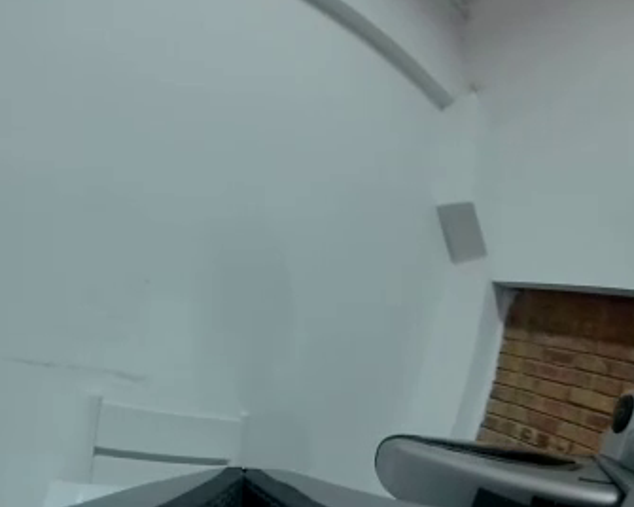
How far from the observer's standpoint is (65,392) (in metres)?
0.36

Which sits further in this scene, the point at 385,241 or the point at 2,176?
the point at 385,241

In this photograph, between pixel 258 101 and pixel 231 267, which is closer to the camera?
pixel 231 267

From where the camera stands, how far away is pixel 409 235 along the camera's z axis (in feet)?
3.25

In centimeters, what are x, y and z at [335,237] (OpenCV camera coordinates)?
(5.0, -4.3, 78.9)

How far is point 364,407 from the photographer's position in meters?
0.81

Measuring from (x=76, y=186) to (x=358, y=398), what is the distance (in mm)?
897

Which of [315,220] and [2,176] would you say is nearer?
[2,176]

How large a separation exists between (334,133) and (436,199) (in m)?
0.50

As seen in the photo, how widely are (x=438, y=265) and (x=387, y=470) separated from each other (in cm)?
107.0

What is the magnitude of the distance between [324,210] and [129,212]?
46.9cm

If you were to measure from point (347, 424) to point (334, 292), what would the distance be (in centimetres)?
40.4

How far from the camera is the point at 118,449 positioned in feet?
1.24

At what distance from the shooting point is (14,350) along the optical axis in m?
0.32

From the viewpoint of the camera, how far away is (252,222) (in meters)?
0.65

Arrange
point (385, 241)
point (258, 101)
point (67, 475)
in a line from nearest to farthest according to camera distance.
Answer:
point (67, 475), point (258, 101), point (385, 241)

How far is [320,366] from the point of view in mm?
723

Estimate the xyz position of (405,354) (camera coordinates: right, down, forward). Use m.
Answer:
(0.312, 0.327, 0.944)

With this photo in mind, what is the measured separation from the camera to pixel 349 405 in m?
0.78

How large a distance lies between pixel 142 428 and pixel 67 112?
667mm

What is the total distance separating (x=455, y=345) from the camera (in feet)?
3.32

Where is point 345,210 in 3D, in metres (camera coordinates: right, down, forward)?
(0.077, -0.116, 0.818)

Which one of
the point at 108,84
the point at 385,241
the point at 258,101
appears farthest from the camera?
the point at 385,241
